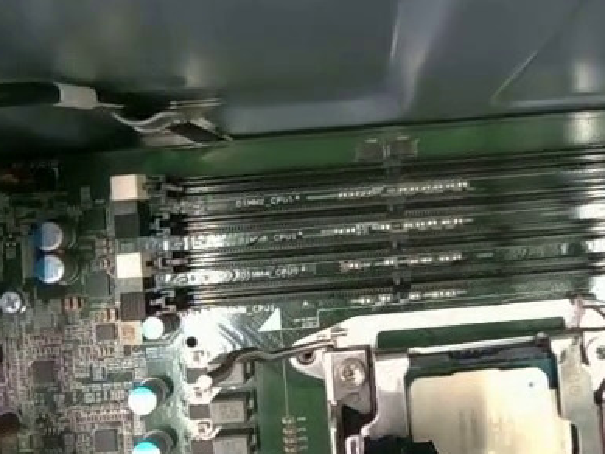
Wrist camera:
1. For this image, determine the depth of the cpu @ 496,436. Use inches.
6.4
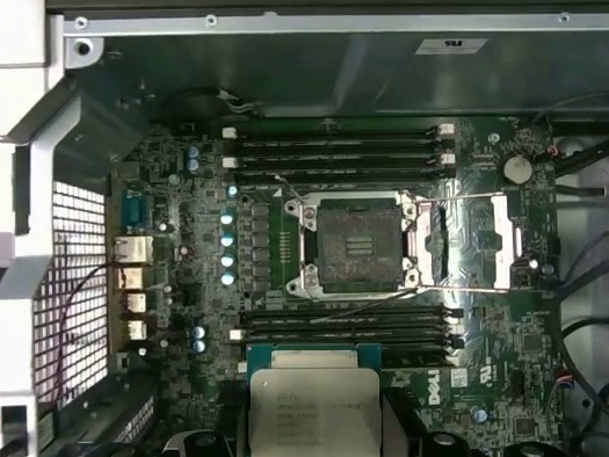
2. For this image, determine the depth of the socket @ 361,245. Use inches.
12.7
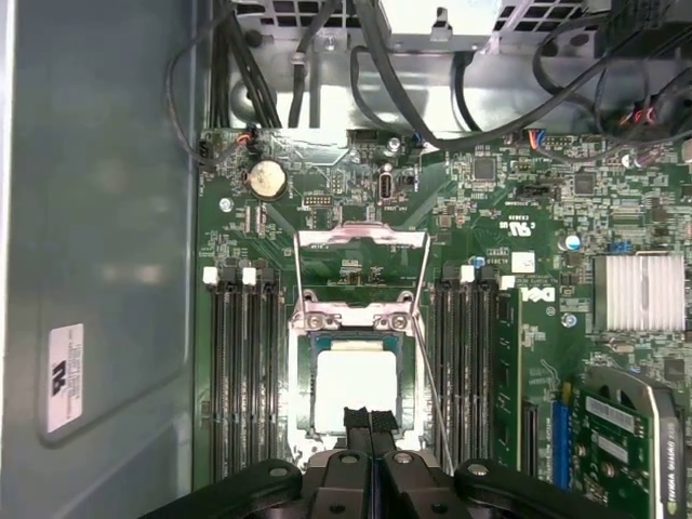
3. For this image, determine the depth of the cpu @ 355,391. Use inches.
9.2
